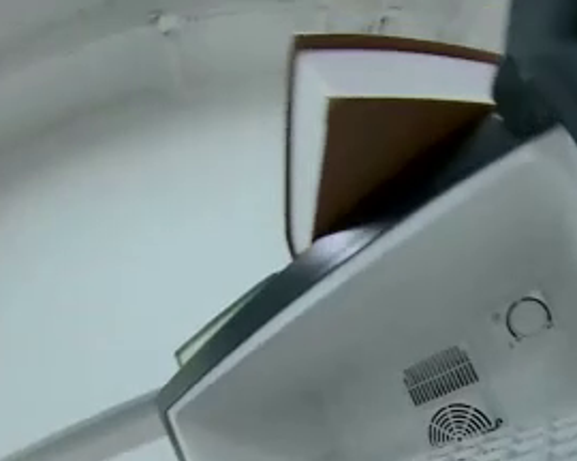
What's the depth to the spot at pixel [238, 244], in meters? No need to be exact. Depth: 1.46 m.
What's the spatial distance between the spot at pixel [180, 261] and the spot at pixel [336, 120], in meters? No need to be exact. My estimate is 1.38 m.
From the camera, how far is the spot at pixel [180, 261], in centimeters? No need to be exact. Roughly 141 cm.
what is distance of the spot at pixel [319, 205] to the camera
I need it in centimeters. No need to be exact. About 15 cm from the camera.
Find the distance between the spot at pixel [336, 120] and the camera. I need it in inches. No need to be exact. Depth: 5 in.
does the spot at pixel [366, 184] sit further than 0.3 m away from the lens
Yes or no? no
